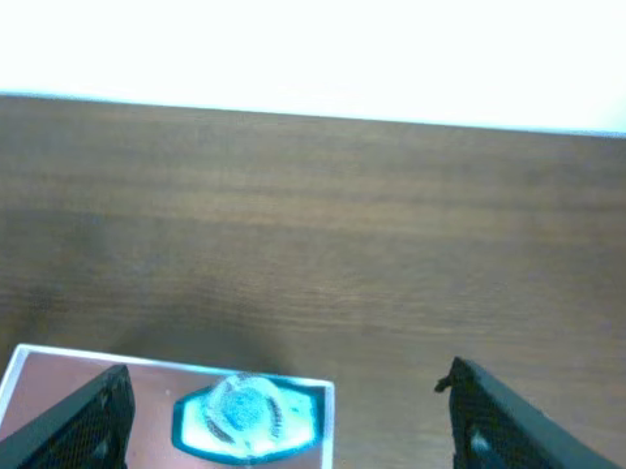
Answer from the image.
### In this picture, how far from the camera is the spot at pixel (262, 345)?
Maybe 35.2 centimetres.

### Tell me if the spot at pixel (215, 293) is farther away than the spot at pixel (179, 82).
No

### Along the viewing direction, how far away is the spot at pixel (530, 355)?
Roughly 37.5 centimetres.

